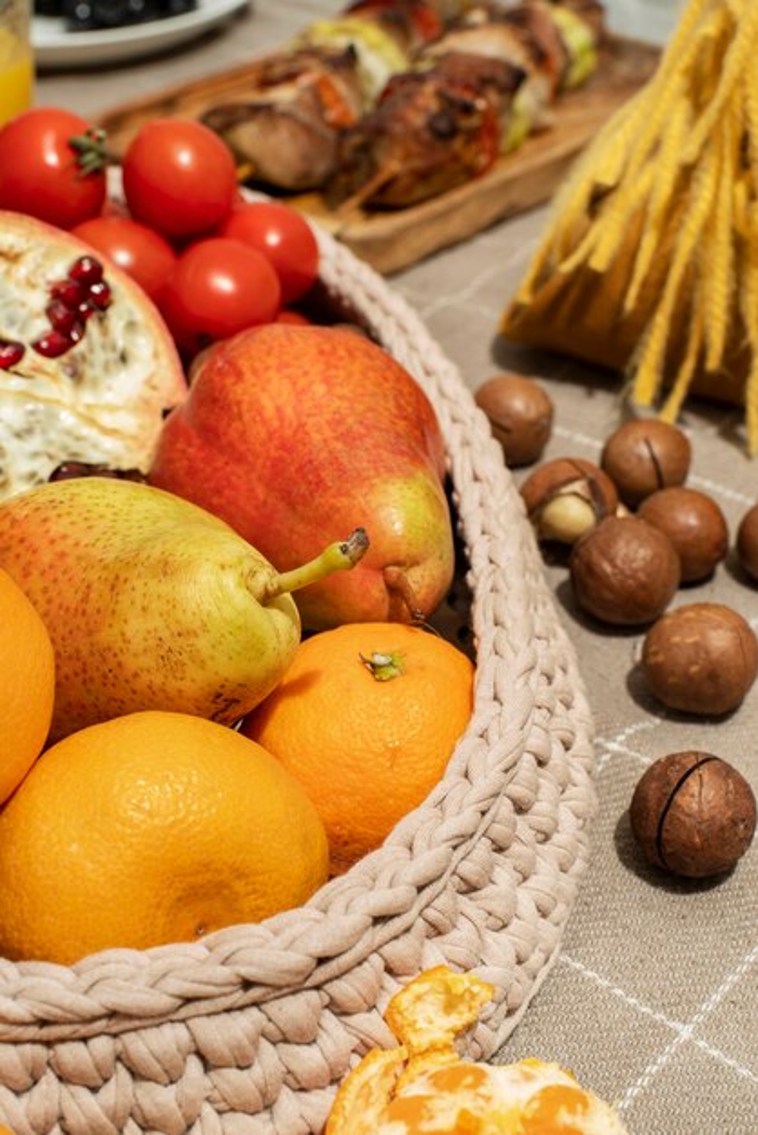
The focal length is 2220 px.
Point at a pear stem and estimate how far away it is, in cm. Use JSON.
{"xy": [321, 564], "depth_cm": 46.7}
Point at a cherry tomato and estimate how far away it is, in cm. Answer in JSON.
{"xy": [218, 292], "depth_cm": 60.6}
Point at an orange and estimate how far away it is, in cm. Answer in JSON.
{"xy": [367, 726], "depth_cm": 48.0}
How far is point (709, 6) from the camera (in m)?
0.682
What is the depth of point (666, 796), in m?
0.521
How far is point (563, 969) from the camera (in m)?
0.503
